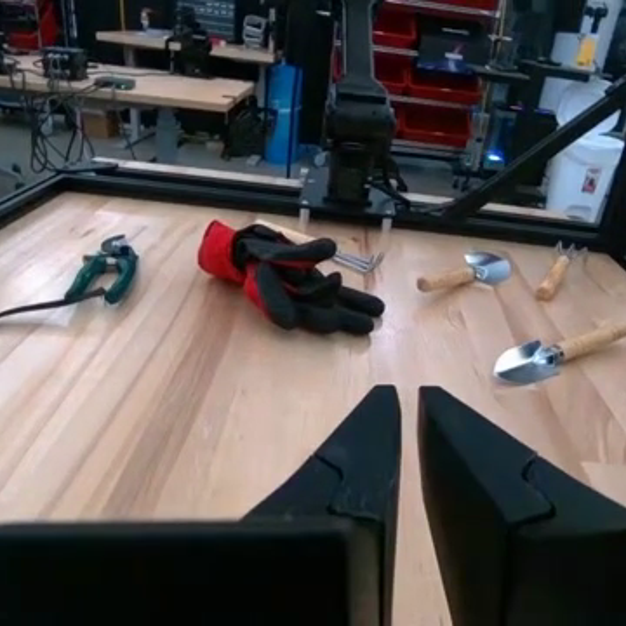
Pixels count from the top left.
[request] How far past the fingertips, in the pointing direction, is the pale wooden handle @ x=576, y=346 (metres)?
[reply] Roughly 0.347 metres.
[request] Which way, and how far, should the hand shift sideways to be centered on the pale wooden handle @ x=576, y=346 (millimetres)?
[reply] It's 174 millimetres to the right.
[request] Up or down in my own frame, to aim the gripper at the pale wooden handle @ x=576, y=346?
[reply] The gripper should go down.
